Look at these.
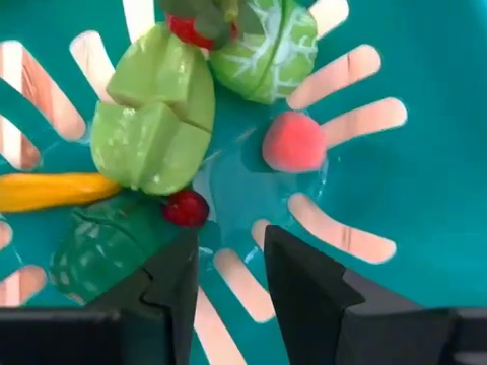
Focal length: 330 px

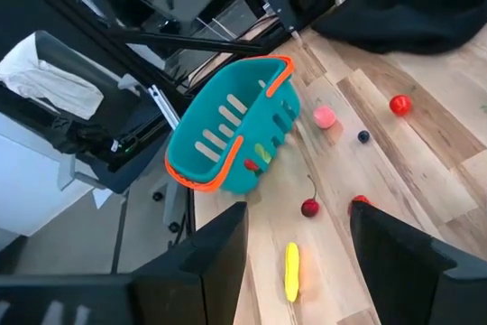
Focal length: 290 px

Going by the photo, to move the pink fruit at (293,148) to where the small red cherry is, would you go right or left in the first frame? left
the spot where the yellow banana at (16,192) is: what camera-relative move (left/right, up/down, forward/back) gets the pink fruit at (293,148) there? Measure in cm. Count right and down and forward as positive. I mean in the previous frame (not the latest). [-12.9, 2.1, -1.0]
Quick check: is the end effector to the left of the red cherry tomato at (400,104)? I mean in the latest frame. Yes
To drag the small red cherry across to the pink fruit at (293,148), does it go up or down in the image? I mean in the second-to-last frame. up
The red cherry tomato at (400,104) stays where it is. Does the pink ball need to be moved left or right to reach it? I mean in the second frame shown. right
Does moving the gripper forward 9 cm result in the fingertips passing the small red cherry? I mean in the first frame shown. Yes
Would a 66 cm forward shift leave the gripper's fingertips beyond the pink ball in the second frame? Yes
